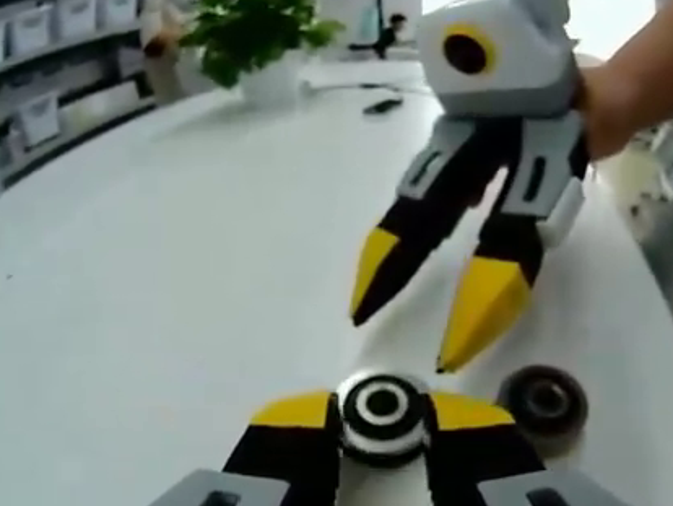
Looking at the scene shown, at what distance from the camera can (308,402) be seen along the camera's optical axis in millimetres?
103

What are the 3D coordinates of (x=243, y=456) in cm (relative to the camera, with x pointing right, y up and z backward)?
(-2.4, -4.9, -7.2)

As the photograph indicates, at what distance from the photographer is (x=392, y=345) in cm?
17.3

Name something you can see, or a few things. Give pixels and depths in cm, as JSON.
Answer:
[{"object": "stiff wheel", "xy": [382, 425], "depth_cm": 11.7}]

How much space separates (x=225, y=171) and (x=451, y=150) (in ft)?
1.016

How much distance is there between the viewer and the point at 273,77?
0.678 m

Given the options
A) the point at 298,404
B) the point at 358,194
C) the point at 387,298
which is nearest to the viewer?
the point at 298,404

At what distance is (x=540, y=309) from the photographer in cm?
17.6

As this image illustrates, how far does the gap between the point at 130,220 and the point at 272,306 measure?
0.228 metres

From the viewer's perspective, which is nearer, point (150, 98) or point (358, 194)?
point (358, 194)

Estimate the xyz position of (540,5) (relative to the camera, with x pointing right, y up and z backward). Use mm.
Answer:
(83, 104, -98)

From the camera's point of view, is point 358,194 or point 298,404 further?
point 358,194

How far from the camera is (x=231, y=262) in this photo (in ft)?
0.805

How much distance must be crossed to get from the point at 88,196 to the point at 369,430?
50.4 centimetres

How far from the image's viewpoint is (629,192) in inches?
66.54

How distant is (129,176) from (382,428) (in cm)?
50.6

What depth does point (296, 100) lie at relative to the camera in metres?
0.745

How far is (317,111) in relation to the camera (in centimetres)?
63.0
